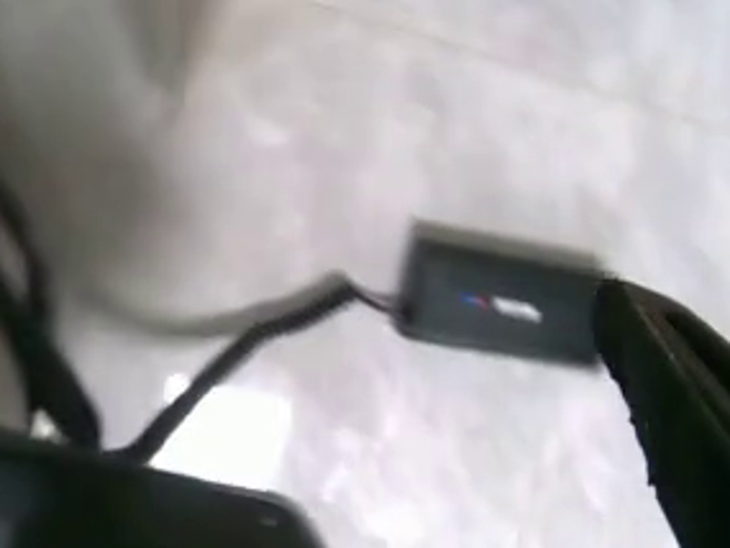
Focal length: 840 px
Query: The surface at [1, 354] vs the surface at [546, 26]: is the first one farther from the camera? (yes/no)
Result: No.
Query: How far off is the surface at [221, 451] from whoever took this picture? Give it in millimetres.
Result: 827 millimeters.
Query: Need depth of the surface at [372, 226] from the camera. Give it in millimetres.
Result: 818 millimeters.
Query: What's the distance from my viewpoint to the surface at [657, 162]? Give it in millimetres.
Result: 868 millimeters.
